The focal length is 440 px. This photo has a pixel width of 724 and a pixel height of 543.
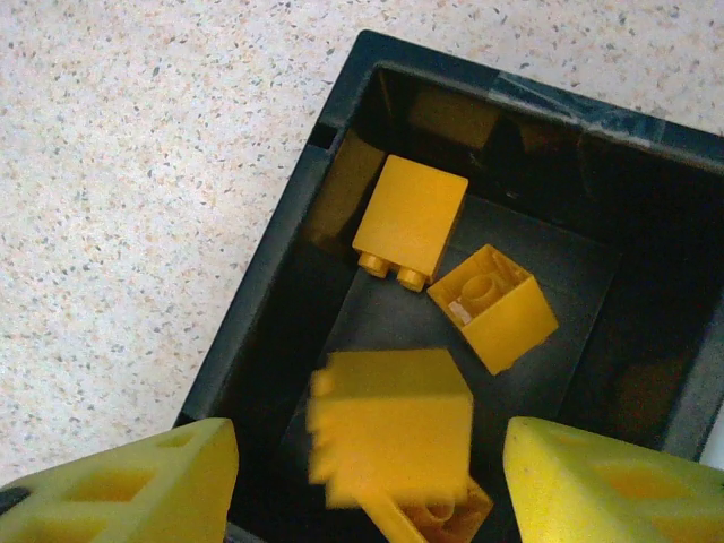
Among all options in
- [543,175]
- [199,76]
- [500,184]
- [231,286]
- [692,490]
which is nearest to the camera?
[692,490]

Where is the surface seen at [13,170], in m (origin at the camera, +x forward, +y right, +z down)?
(0.242, -0.193, -0.058)

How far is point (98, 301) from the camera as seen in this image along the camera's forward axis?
220 mm

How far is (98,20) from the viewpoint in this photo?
0.247 metres

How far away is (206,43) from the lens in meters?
0.231

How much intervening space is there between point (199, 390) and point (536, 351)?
12.7cm

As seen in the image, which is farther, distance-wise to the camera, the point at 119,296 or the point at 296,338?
the point at 119,296

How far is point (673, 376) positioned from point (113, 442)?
0.738 feet

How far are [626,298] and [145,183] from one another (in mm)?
223

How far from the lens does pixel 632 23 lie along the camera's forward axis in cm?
19.3

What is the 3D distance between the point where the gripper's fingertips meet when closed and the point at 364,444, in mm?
35

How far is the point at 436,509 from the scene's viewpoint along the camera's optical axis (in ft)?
0.488

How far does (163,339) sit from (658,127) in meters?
0.209

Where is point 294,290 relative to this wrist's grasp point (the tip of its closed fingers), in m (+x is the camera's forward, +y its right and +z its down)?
(0.045, -0.023, -0.030)

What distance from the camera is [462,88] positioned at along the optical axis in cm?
12.0

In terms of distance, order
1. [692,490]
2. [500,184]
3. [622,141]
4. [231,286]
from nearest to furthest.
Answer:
[692,490]
[622,141]
[500,184]
[231,286]

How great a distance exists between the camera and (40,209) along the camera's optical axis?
234 millimetres

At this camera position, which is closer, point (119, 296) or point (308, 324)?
point (308, 324)

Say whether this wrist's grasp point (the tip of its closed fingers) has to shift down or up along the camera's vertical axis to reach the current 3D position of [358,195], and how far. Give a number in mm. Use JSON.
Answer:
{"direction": "up", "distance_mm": 63}

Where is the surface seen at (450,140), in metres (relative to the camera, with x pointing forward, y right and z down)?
(0.149, 0.029, -0.046)

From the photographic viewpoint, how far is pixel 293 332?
152 millimetres

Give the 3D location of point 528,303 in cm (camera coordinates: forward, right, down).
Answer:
(15.5, 5.8, 1.0)

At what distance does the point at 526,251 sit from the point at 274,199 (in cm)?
11.7

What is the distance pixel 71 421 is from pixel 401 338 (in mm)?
166

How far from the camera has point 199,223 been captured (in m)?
0.216

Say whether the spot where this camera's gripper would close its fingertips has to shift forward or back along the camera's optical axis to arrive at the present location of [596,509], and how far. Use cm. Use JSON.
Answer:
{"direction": "back", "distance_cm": 3.4}

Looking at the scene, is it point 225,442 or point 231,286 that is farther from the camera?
point 231,286
